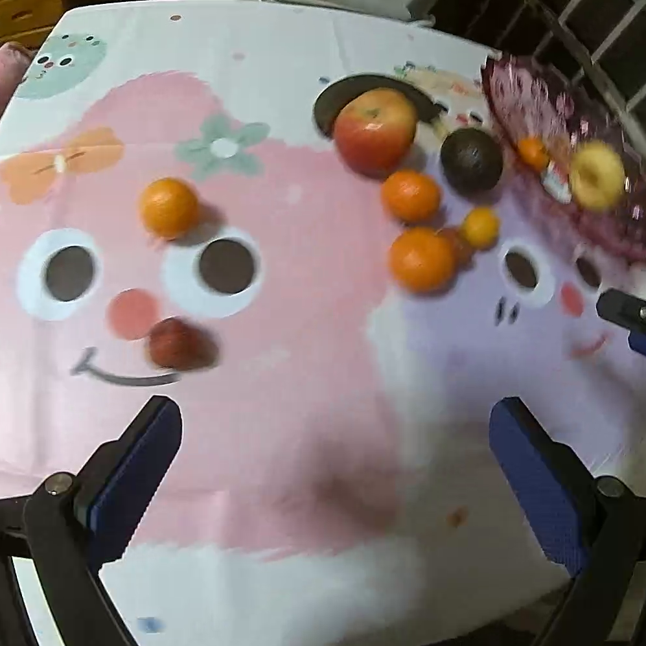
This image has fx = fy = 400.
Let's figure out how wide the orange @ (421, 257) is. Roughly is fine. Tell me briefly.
The span of the orange @ (421, 257) from edge to edge is 5 centimeters.

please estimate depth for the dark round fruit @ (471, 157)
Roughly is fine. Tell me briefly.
From the viewpoint of this photo, the dark round fruit @ (471, 157) is 30 centimeters away.

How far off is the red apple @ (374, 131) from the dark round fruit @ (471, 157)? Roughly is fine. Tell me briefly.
The distance from the dark round fruit @ (471, 157) to the red apple @ (374, 131) is 9 centimeters.

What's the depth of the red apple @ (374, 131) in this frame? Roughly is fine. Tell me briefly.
From the viewpoint of this photo, the red apple @ (374, 131) is 27 centimeters away.

